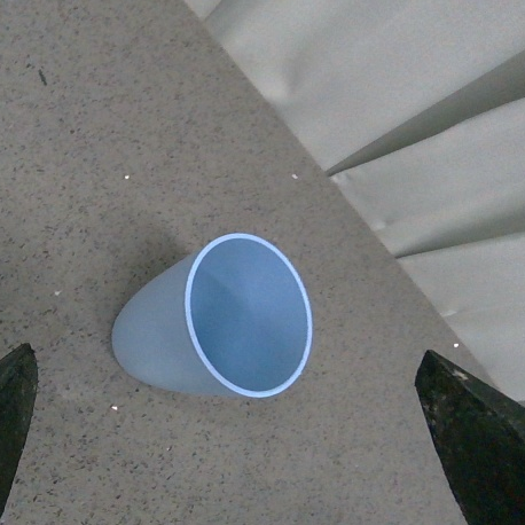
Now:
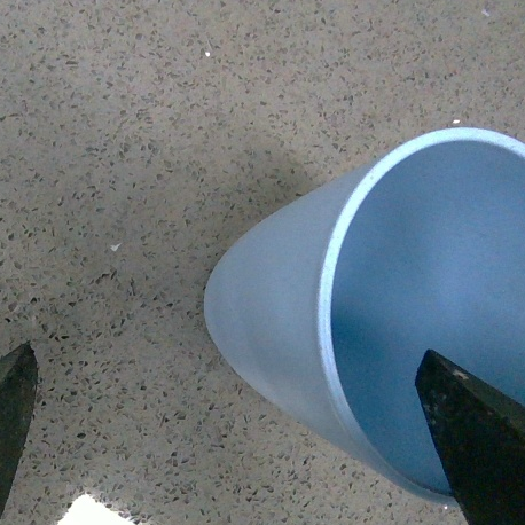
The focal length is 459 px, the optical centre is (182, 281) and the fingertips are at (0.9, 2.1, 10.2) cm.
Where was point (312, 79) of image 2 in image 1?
[190, 201]
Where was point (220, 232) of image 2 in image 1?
[126, 290]
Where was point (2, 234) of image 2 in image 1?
out of view
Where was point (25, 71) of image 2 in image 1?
[10, 171]
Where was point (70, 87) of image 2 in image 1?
[38, 186]
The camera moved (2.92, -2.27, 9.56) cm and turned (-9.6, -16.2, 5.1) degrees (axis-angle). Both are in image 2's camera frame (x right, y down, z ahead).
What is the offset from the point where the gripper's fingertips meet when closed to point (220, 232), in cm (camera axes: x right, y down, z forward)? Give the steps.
Same point in image 1: (126, 290)
Lens distortion: small
With the camera's turn undone = (126, 290) rotated by (9.6, 16.2, -5.1) degrees = (254, 211)
Disparity in x = 254 - 220 = 34 px
Pixels from centre = 254 - 182 = 72 px
Depth = (focal length * move right - pixels from centre * move ahead) / disparity = (459 * 2.92 - 72 * 9.56) / 34 = (1340.28 - 688.32) / 34 = 651.96 / 34 = 19.2 cm
Right of the camera = (x - centre x) * depth / focal length = (220 - 182) * 19.2 / 459 = 1.6 cm
Down from the camera = (y - centre y) * depth / focal length = (232 - 281) * 19.2 / 459 = -2.0 cm
Offset = (right, down, depth) - fingertips = (1.6, -2.0, 19.2) - (0.9, 2.1, 10.2) = (0.7, -4.1, 9.0) cm
Would closing now pinch that exact spot? no
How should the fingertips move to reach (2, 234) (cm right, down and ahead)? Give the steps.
Same point in image 1: out of view, so can't triangulate
Estimated depth ≈ 16.6 cm
Right of the camera = (x - centre x) * depth / focal length = (2 - 182) * 16.6 / 459 = -6.5 cm
Down from the camera = (y - centre y) * depth / focal length = (234 - 281) * 16.6 / 459 = -1.7 cm
Offset = (right, down, depth) - fingertips = (-6.5, -1.7, 16.6) - (0.9, 2.1, 10.2) = (-7.4, -3.8, 6.4) cm
Would closing now pinch that exact spot? no
